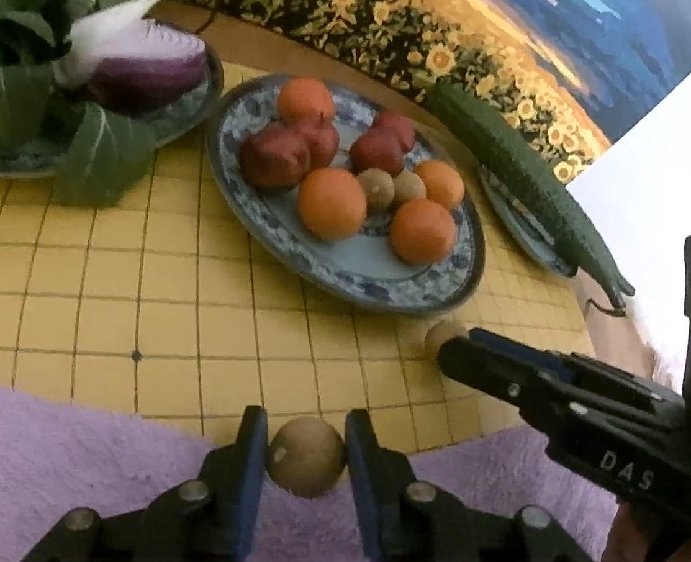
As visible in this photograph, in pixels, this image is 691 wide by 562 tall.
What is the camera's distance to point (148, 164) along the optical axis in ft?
0.465

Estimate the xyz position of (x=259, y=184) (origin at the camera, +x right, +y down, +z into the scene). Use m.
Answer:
(-0.038, -0.044, 0.165)

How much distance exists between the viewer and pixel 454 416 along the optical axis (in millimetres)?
180

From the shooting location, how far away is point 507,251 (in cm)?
29.0

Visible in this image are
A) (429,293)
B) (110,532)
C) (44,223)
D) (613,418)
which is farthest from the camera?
(429,293)

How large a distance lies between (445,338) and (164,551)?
148mm

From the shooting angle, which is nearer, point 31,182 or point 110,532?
point 110,532

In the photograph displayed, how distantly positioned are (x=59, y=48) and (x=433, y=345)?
0.709ft

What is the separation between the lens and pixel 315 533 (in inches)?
4.12

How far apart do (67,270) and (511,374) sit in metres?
0.181

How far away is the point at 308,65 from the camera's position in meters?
0.297

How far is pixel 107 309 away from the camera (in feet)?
0.396

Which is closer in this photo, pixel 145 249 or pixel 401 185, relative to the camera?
pixel 145 249

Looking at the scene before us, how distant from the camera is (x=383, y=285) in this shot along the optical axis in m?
0.185

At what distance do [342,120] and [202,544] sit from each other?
25.0cm

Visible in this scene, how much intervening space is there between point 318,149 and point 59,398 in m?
0.159

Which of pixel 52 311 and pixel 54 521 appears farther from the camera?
pixel 52 311

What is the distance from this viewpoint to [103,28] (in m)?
0.117

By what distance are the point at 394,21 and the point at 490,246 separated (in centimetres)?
22.2

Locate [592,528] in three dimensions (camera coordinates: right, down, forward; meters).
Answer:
(0.175, 0.156, 0.174)

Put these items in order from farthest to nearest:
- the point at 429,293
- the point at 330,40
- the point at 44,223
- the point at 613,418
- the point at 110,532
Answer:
the point at 330,40
the point at 429,293
the point at 44,223
the point at 613,418
the point at 110,532

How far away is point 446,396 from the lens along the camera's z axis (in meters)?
0.182

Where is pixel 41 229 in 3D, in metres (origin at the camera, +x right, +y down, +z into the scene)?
(-0.123, -0.025, 0.119)
